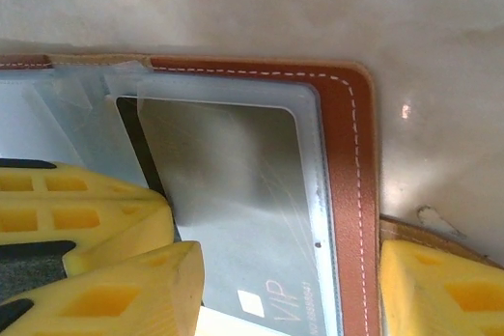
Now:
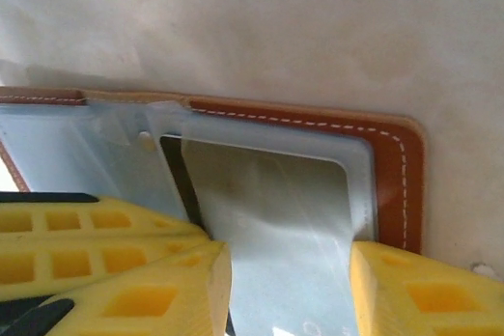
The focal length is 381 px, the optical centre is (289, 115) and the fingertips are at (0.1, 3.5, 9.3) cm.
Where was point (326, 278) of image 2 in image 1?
[284, 234]
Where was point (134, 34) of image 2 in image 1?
out of view
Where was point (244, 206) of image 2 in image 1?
[200, 163]
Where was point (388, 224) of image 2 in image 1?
[340, 173]
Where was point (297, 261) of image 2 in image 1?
[256, 218]
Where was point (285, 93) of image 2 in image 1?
[237, 44]
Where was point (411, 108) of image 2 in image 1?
[353, 51]
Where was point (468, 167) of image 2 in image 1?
[407, 107]
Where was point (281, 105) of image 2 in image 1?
[235, 57]
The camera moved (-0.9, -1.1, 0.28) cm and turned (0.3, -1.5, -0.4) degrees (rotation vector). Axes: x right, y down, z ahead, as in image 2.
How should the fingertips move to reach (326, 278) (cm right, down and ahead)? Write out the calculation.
Match in image 1: (284, 234)
Lens distortion: small
Without the rotation = (284, 234) rotated by (-0.3, 1.5, 0.4) degrees = (293, 236)
Disparity in y = 236 - 278 = -42 px
Pixels from centre = 236 - 115 = 121 px
Depth = (focal length × move down - pixels from centre × move ahead) / disparity = (381 × (-1.1) - 121 × 0.28) / (-42) = (-419.1 - 33.88) / (-42) = -452.98 / (-42) = 10.8 cm
Right of the camera = (x - centre x) × depth / focal length = (326 - 289) × 10.8 / 381 = 1.0 cm
Down from the camera = (y - centre y) × depth / focal length = (278 - 115) × 10.8 / 381 = 4.6 cm
Offset = (right, down, depth) - fingertips = (1.0, 4.6, 10.8) - (0.1, 3.5, 9.3) = (0.9, 1.1, 1.5) cm
Between the fingers? maybe
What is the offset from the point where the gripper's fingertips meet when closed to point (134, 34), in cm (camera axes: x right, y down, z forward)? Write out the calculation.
Match in image 1: out of view, so can't triangulate
Depth by eye ≈ 9.9 cm
Right of the camera = (x - centre x) × depth / focal length = (134 - 289) × 9.9 / 381 = -4.0 cm
Down from the camera = (y - centre y) × depth / focal length = (34 - 115) × 9.9 / 381 = -2.1 cm
Offset = (right, down, depth) - fingertips = (-4.0, -2.1, 9.9) - (0.1, 3.5, 9.3) = (-4.1, -5.6, 0.6) cm
Between the fingers? no
